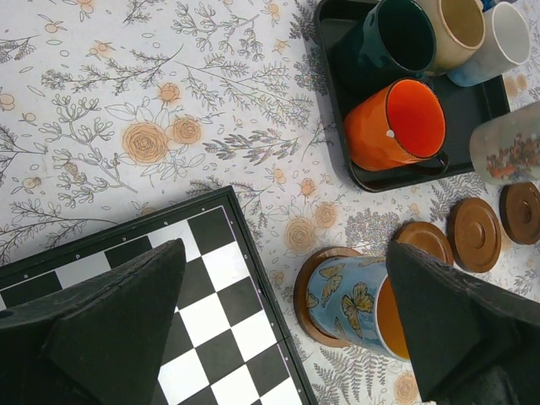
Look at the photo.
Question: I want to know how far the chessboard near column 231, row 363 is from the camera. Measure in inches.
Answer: 12.8 inches

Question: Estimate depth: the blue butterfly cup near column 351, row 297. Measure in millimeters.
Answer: 308 millimeters

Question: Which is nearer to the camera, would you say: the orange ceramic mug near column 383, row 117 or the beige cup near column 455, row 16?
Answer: The orange ceramic mug

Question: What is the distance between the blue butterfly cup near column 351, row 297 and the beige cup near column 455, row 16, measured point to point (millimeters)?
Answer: 394 millimeters

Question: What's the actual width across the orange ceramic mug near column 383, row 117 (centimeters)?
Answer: 10.9 centimeters

